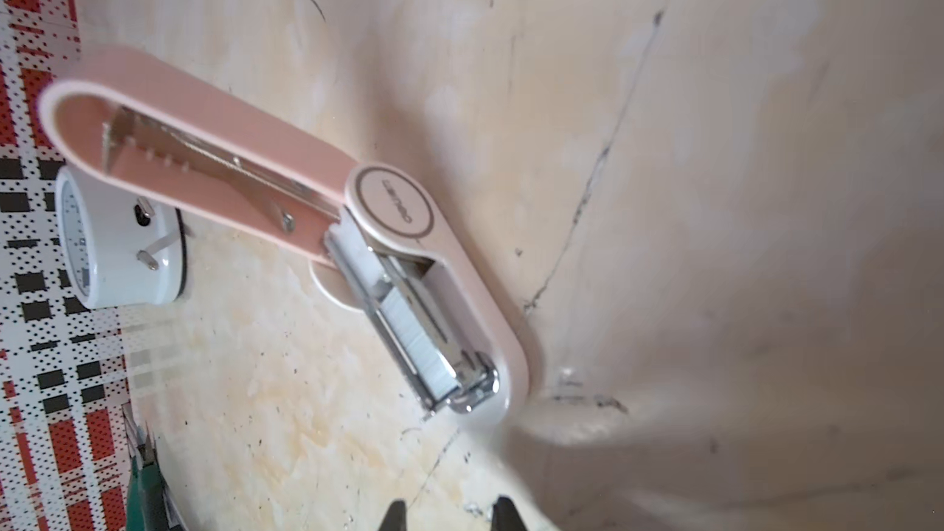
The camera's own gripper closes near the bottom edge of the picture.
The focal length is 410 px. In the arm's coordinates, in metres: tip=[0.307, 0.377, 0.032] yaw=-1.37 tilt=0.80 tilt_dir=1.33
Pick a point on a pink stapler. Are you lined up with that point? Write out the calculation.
Pink stapler: at (258, 134)
Spot straight below the gripper: (494, 486)
Gap right in the image: about -0.036 m
Gap up in the image: about 0.083 m
Image right, in the arm's axes = (cos(yaw), sin(yaw)) = (cos(-1.37), sin(-1.37)) = (0.199, -0.980)
Image up, in the arm's axes = (-sin(yaw), cos(yaw)) = (0.980, 0.199)
Move = gap right * image right + gap up * image up = -0.036 * (0.199, -0.980) + 0.083 * (0.980, 0.199) = (0.074, 0.052) m
Goal = tip + move = (0.307, 0.377) + (0.074, 0.052) = (0.381, 0.429) m
Length of the move = sqrt(0.074^2 + 0.052^2) = 0.090 m
Lined up (within 0.02 m)? 0.090 >= 0.02, so no
